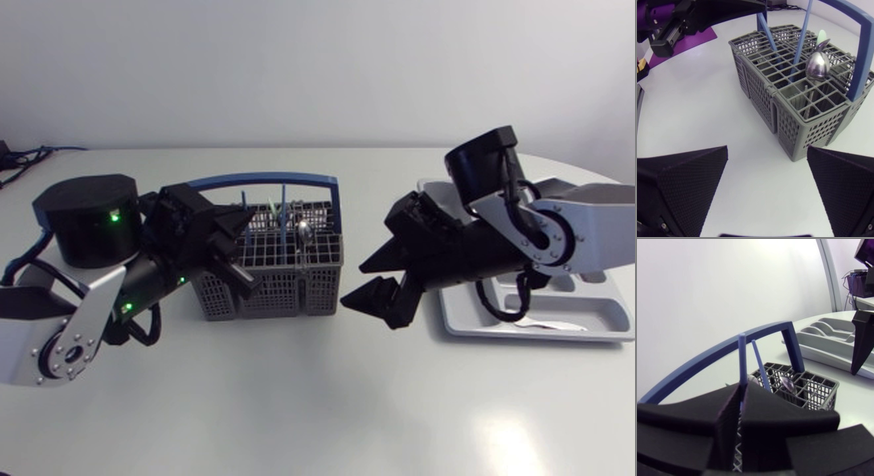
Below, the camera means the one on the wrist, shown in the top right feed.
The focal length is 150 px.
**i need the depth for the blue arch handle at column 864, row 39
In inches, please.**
3.4 inches

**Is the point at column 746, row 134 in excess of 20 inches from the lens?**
no

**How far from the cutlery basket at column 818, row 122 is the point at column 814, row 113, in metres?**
0.014 metres

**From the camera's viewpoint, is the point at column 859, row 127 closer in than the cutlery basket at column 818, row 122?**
no

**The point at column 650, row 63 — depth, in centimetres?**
53.7 centimetres

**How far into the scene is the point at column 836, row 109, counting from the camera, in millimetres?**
132 millimetres

